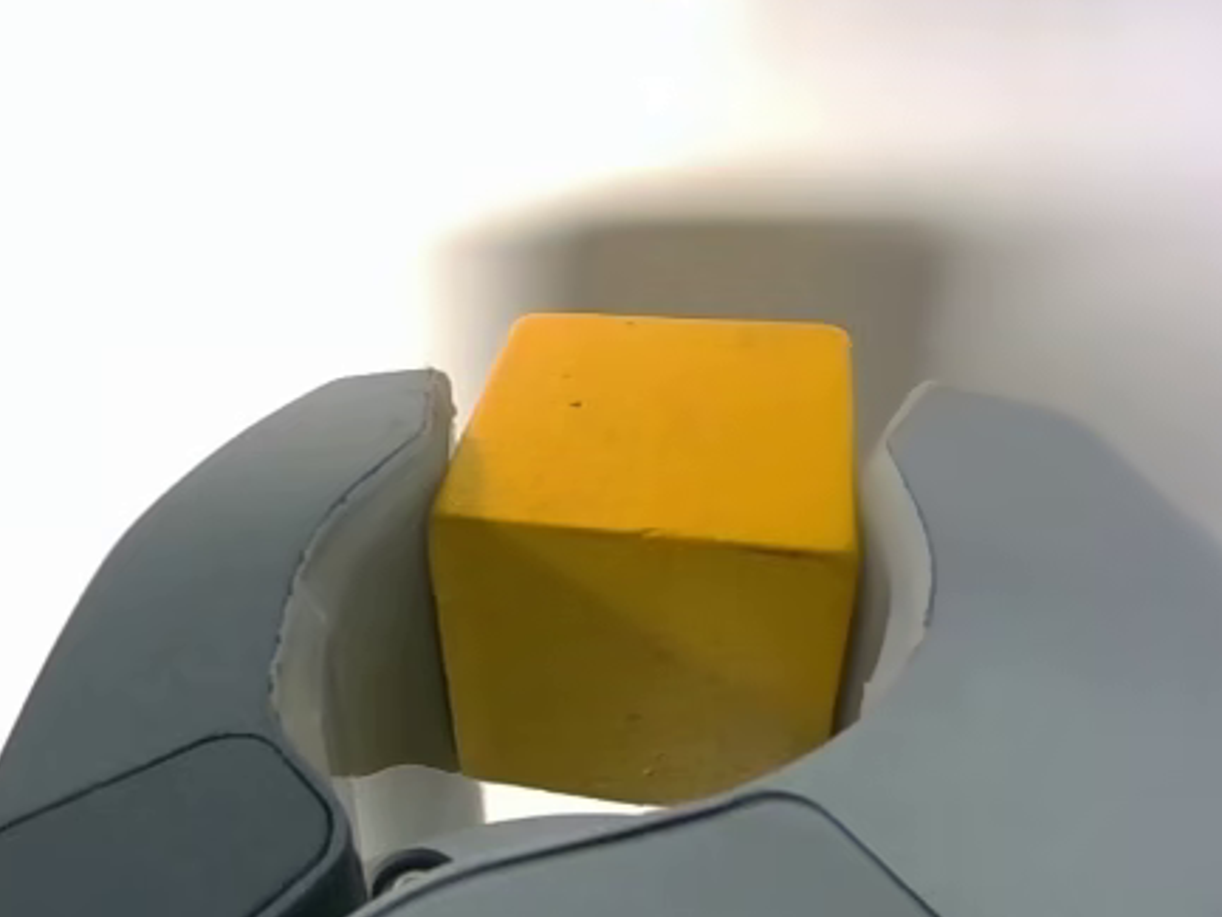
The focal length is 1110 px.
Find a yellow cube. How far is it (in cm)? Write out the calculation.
Location: (647, 557)
Edge pixels: (430, 558), (859, 558)
Apparent span = 859 - 430 = 429 px
Actual span ≈ 3.9 cm
Distance = focal length · actual span / apparent span = 1110 · 3.9 / 429 = 10.1 cm
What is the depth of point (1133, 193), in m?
0.153
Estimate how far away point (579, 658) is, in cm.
10.7
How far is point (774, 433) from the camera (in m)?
0.108
